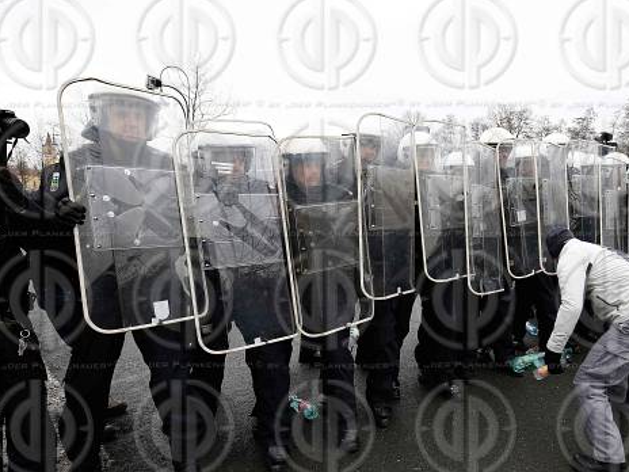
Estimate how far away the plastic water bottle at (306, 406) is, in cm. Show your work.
Edges: (289, 401), (319, 415)
Actual size ≈ 24.0 cm
Size in the image = √((319 − 289)² + (415 − 401)²) = 33 px
Focal length ≈ 540 px
Depth = focal length × actual size ÷ size in the image = 540 × 24.0 ÷ 33 = 392.7 cm
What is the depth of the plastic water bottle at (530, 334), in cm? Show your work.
Edges: (531, 319), (531, 348)
Actual size ≈ 33.6 cm
Size in the image = 348 − 319 = 29 px
Depth = focal length × actual size ÷ size in the image = 540 × 33.6 ÷ 29 = 625.7 cm
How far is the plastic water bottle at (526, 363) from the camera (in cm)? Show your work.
Edges: (509, 367), (544, 356)
Actual size ≈ 28.4 cm
Size in the image = √((544 − 509)² + (367 − 356)²) = 37 px
Depth = focal length × actual size ÷ size in the image = 540 × 28.4 ÷ 37 = 414.5 cm
